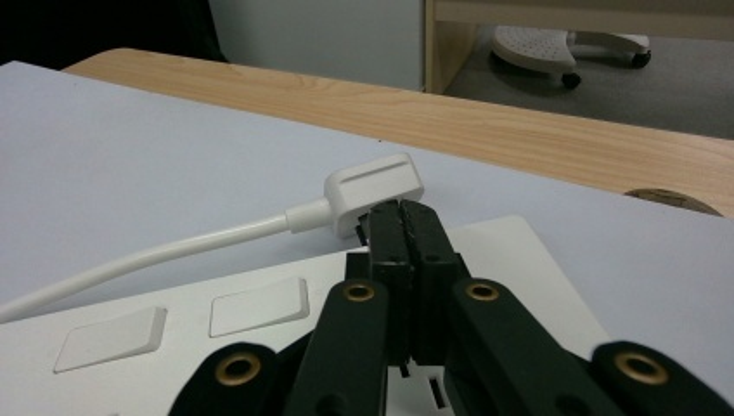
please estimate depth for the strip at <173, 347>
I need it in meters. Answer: Maybe 0.107 m.
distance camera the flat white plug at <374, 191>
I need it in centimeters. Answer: Close to 13.8 cm.
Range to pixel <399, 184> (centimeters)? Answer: I'd estimate 13.9 cm.
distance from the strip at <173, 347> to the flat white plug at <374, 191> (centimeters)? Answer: Roughly 8.0 cm.
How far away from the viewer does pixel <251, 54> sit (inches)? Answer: 61.9 in.
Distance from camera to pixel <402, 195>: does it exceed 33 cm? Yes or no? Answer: No
